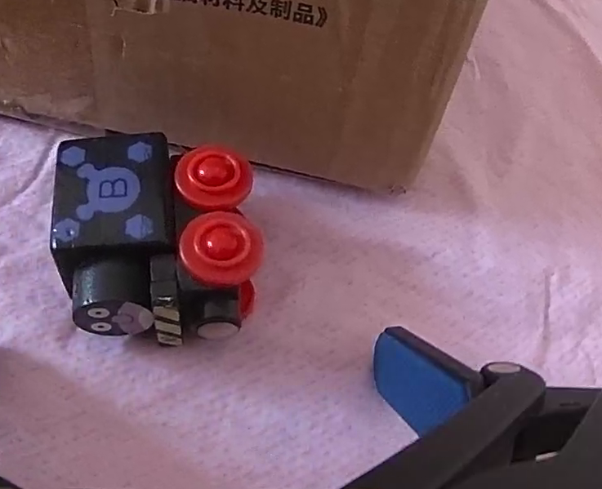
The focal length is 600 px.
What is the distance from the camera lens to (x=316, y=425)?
5.80 inches

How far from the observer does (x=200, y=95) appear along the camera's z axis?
0.161 metres

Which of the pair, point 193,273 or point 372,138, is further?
point 372,138

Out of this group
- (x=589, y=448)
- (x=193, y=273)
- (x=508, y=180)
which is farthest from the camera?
(x=508, y=180)

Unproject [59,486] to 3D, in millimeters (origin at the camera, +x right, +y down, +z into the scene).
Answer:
(-54, 58, 126)

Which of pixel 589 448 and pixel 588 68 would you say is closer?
pixel 589 448

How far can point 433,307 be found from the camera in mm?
171

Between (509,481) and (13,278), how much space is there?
13.6 centimetres

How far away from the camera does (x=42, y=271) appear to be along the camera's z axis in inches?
6.11

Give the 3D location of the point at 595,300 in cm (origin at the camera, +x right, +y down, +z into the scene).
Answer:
(9.7, 2.0, 18.3)

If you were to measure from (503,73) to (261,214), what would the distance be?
13.3 centimetres

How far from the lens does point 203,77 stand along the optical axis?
0.510 ft

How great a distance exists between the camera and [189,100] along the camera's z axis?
163mm

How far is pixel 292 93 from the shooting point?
0.511ft

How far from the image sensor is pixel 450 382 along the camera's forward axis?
10.6cm

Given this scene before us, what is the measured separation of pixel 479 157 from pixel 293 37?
9.6cm

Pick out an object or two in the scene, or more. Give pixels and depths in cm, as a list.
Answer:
- black toy train engine [156,237]: 13.7 cm

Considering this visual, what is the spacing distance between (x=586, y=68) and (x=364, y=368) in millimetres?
190
